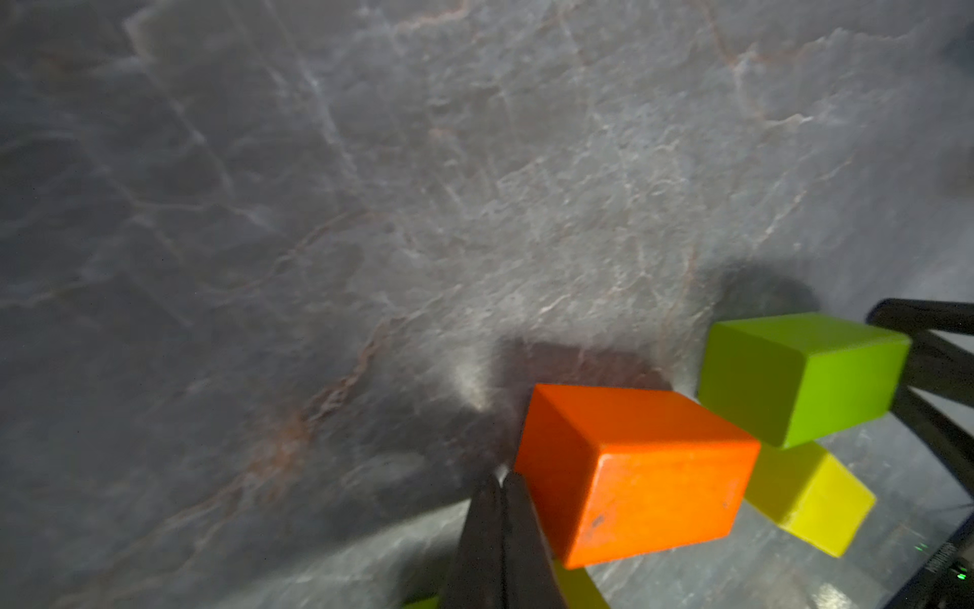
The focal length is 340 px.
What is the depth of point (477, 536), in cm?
7.2
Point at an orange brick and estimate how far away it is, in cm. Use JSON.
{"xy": [634, 466], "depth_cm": 7.5}
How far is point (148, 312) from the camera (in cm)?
6.3
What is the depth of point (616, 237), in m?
0.097
